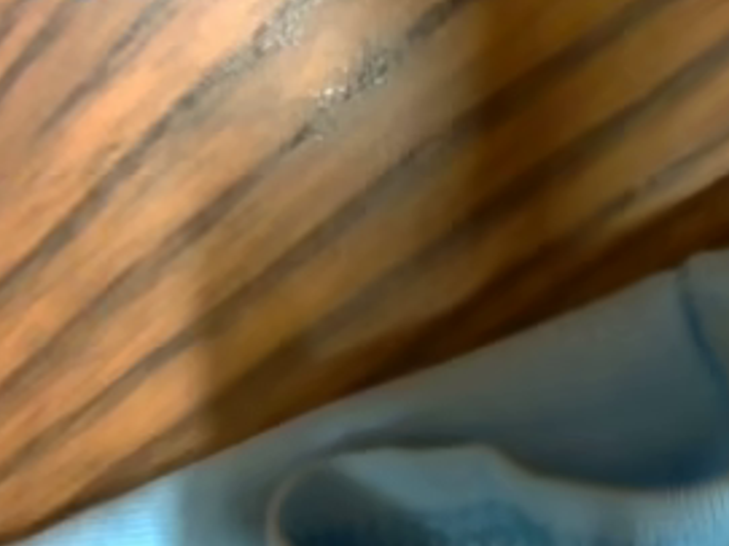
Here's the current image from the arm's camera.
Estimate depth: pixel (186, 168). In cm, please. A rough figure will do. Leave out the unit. 10
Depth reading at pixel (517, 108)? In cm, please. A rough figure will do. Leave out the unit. 9
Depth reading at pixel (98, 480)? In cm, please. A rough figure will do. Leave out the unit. 11
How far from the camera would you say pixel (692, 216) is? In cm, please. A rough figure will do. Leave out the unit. 9
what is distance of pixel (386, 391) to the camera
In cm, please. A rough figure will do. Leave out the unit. 10
